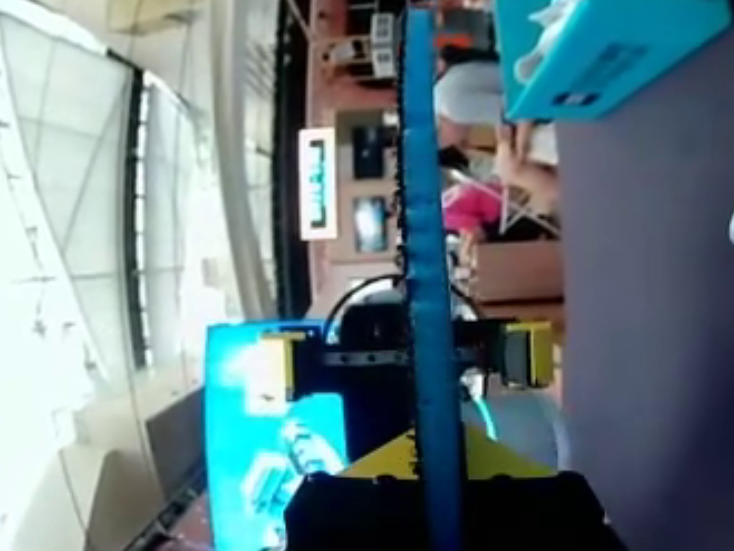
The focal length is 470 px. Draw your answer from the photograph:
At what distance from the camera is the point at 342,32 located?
6.596 meters

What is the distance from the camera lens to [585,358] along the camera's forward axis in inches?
29.43

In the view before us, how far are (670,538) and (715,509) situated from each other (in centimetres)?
12.1

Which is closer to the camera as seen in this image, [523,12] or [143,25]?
[523,12]

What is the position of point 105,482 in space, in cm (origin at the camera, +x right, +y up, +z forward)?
(-338.6, -257.7, 485.9)

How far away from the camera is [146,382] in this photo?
610.7 cm

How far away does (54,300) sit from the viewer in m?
4.964

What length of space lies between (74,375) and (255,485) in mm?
4921

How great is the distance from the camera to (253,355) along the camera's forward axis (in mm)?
1581

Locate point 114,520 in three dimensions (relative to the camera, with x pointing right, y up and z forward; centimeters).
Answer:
(-327.2, -302.0, 468.8)

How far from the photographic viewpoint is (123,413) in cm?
560.9

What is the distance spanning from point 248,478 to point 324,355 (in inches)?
57.24

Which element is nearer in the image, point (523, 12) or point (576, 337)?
point (523, 12)

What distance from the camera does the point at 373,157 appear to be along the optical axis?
6.817 m

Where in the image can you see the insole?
(425, 264)

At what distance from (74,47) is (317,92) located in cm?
389.5

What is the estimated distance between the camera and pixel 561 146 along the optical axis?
0.814m

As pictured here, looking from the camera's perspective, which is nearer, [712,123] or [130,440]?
[712,123]
